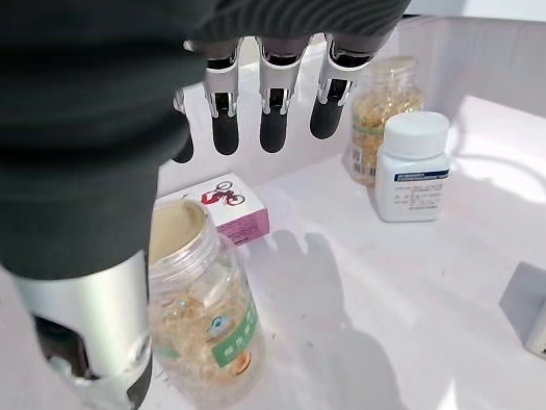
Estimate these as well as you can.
Input: The spot at (514,157) — depth? Tell me briefly.
Output: I'd say 10.6 in.
Input: the depth at the spot at (385,32)? Tell me briefly.
Output: It's about 3.5 in away.
Input: The spot at (412,180) — depth? Tell me briefly.
Output: It's roughly 8.8 in from the lens.
